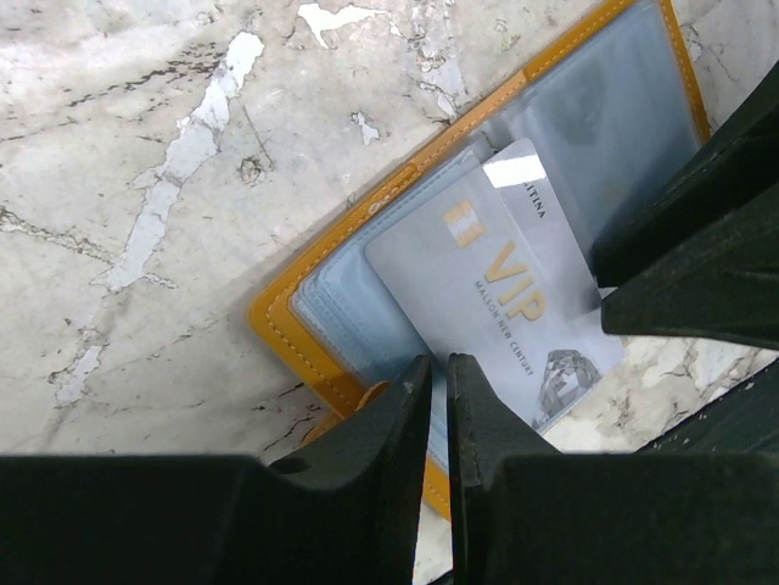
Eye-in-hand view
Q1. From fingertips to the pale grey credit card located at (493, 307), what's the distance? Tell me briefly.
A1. Close to 23 millimetres.

